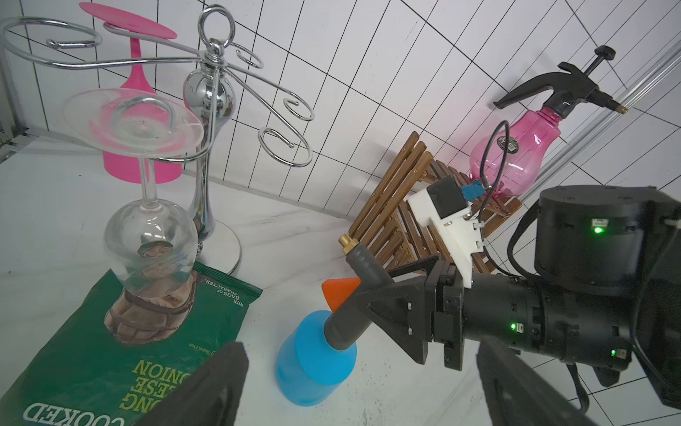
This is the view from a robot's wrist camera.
required lateral move for the green snack bag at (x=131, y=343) - Left
remaining stroke from fingertips to the green snack bag - 10.2 cm
